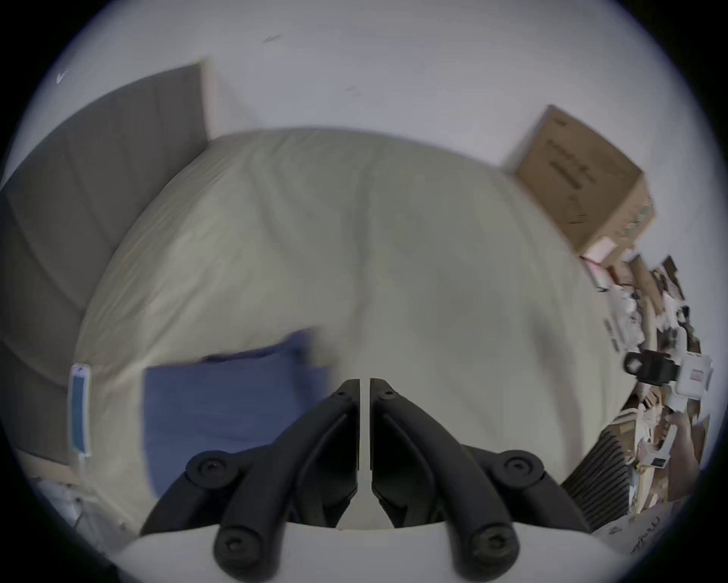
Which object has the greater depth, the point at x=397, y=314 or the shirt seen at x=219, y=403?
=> That's the point at x=397, y=314.
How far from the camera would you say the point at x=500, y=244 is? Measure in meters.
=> Roughly 0.446 metres from the viewpoint.
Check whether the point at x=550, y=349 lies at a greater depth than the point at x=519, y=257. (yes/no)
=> No
